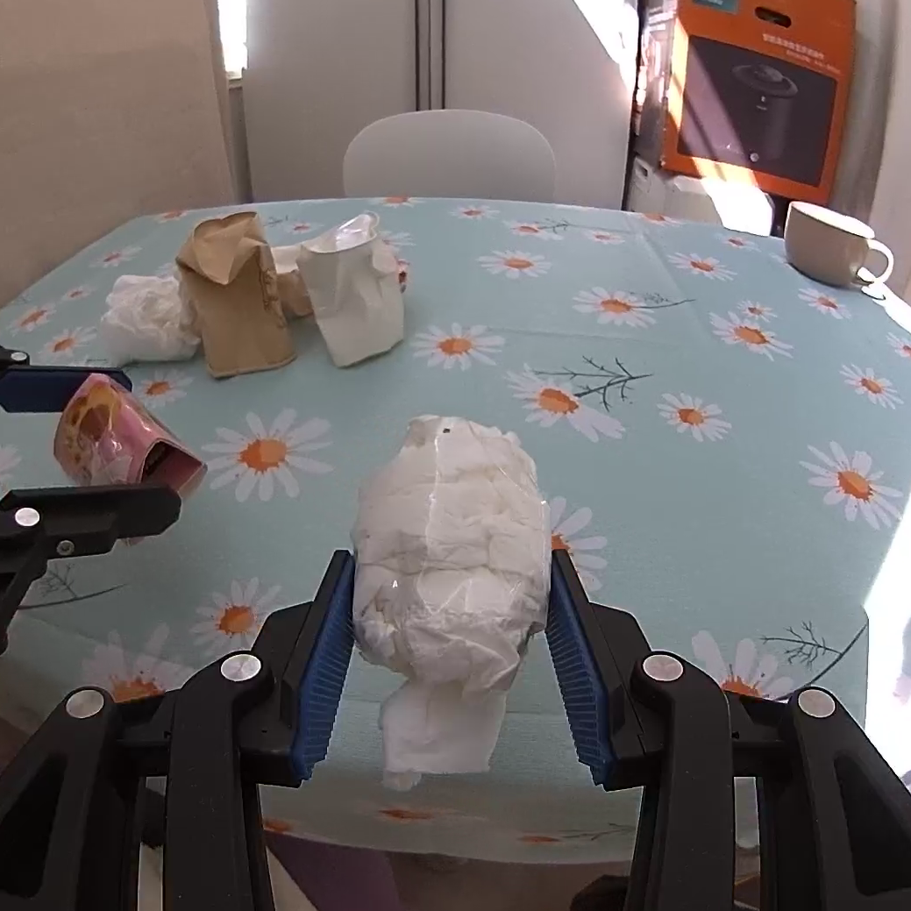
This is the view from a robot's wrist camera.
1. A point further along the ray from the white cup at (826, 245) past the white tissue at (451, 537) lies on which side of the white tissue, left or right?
Left
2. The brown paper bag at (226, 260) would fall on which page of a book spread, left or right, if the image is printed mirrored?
Right
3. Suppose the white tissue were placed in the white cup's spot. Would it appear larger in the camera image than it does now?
No
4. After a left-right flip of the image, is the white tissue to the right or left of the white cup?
Right
